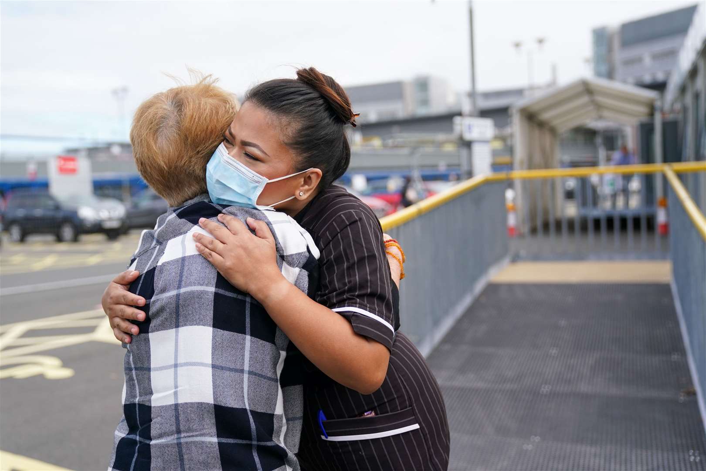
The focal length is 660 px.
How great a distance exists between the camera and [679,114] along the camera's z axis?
15.5 metres

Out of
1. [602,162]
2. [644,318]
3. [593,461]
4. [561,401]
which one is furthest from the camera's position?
[602,162]

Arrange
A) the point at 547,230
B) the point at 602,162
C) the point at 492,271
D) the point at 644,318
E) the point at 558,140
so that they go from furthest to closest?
the point at 602,162
the point at 558,140
the point at 547,230
the point at 492,271
the point at 644,318

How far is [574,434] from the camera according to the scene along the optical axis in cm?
369

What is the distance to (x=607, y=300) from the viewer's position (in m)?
6.64

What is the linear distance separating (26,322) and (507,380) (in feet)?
19.5

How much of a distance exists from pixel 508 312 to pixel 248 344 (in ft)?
18.0

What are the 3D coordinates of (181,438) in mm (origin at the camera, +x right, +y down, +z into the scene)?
(-316, 371, 1202)

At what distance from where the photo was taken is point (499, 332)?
5.77 metres

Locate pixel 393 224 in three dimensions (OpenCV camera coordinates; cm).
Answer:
(26, -7, 414)

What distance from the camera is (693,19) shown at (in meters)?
11.1

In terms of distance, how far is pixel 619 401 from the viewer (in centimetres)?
411

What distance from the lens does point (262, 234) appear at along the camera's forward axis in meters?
1.27

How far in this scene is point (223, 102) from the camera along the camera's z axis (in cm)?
145

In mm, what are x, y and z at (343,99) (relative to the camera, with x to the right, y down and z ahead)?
(-21, -288, 1388)

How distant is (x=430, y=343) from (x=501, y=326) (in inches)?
38.9

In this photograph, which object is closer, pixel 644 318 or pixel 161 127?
pixel 161 127

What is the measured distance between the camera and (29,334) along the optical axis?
7.17 meters

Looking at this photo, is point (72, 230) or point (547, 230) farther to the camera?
point (72, 230)

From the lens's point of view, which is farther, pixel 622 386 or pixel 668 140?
pixel 668 140

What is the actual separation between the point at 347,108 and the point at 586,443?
2.89 m

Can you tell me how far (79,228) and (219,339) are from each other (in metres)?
21.4

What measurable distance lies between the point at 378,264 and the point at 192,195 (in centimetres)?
46
